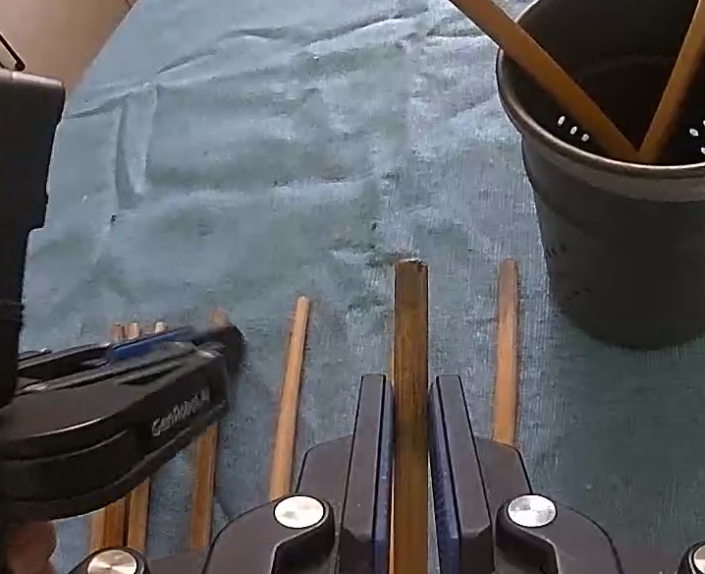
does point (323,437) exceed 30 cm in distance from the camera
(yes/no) No.
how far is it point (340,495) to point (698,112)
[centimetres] 15.4 cm.
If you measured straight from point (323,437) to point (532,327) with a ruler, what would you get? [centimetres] 8.6 cm.
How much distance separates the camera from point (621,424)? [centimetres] 18.2 cm.
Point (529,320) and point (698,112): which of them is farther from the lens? Point (529,320).
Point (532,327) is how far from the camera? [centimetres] 21.1 cm.
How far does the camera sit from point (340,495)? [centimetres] 8.7 cm.
